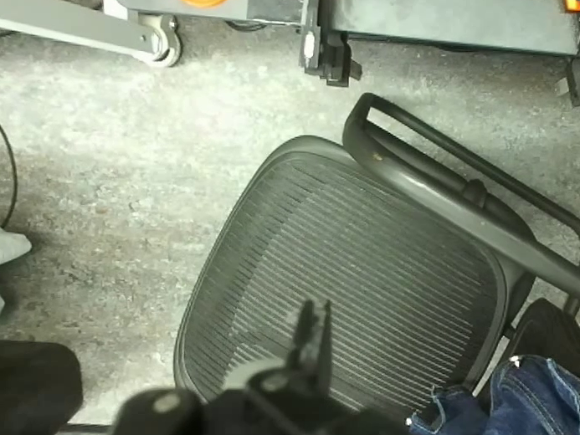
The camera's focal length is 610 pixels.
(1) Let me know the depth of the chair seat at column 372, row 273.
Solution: About 0.918 metres
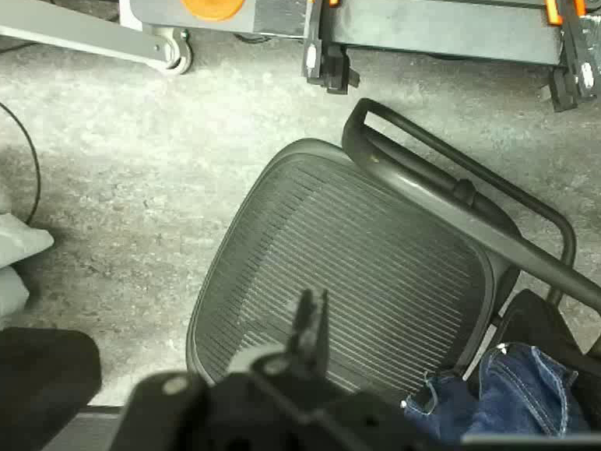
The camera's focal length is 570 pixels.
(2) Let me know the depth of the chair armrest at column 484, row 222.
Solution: About 0.597 metres
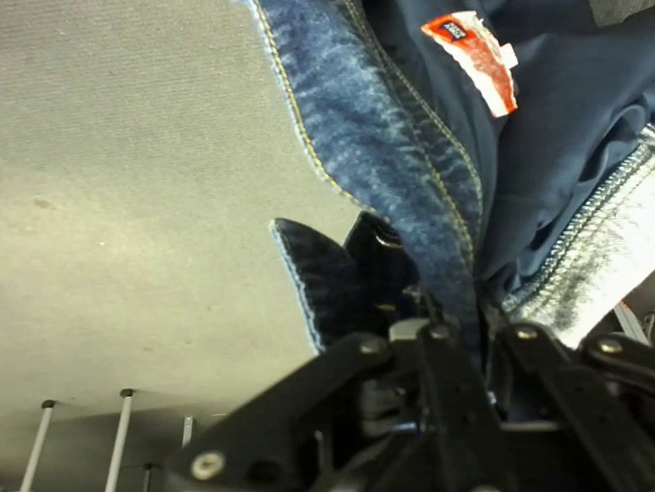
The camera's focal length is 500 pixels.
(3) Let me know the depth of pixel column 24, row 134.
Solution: About 1.677 metres
